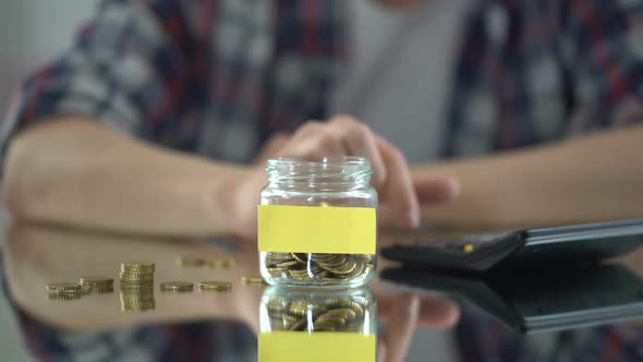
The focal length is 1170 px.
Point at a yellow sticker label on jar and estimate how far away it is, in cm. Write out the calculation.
Location: (316, 229)
Edge pixels: (257, 227), (376, 231)
Size in the image = √((376 - 257)² + (231 - 227)²) = 119 px
Real size ≈ 7.2 cm
Depth = focal length · real size / size in the image = 1170 · 7.2 / 119 = 70.8 cm
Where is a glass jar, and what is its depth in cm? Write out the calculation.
Location: (317, 222)
Edge pixels: (313, 286), (323, 158)
Size in the image = √((323 - 313)² + (286 - 158)²) = 128 px
Real size ≈ 7.8 cm
Depth = focal length · real size / size in the image = 1170 · 7.8 / 128 = 71.3 cm
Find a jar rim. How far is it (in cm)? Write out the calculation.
Location: (319, 161)
Edge pixels: (267, 161), (369, 161)
Size in the image = 369 - 267 = 102 px
Real size ≈ 6.5 cm
Depth = focal length · real size / size in the image = 1170 · 6.5 / 102 = 74.6 cm
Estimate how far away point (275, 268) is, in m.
0.721
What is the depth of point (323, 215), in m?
0.706
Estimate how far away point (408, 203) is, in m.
0.892
